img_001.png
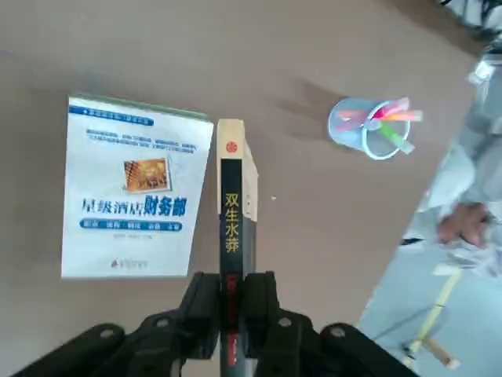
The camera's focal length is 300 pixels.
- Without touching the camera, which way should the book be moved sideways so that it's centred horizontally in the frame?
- Right
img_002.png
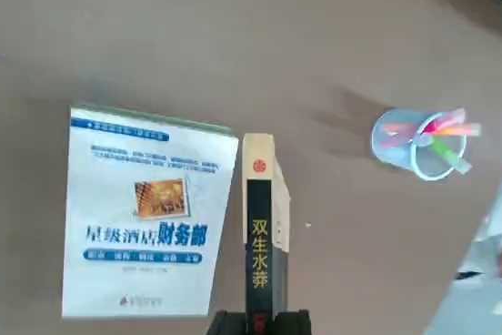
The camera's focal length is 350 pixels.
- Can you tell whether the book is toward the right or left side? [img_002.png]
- Left
